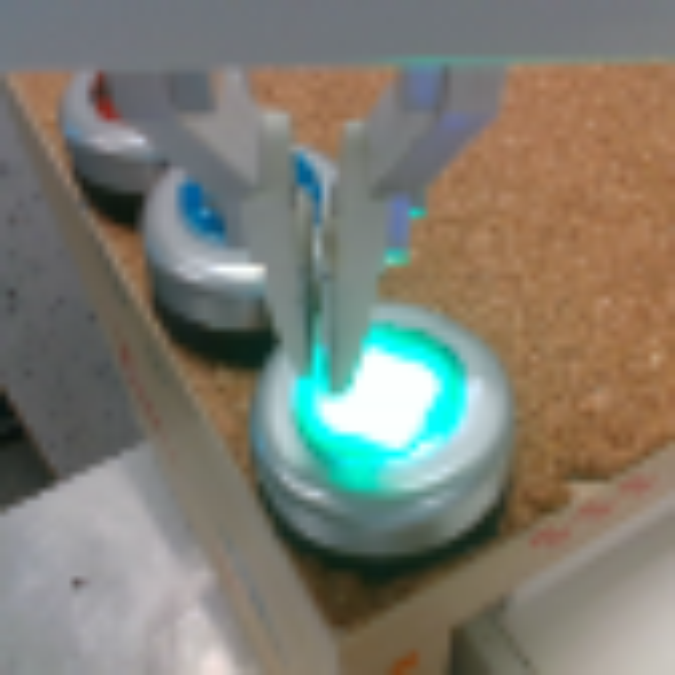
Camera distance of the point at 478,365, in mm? 217 mm
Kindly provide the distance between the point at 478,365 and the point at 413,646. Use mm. 87 mm
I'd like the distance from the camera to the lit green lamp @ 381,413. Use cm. 20.0 cm
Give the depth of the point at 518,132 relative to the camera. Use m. 0.329 m
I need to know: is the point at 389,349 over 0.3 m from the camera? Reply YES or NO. NO
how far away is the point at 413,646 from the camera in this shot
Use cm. 24.4 cm
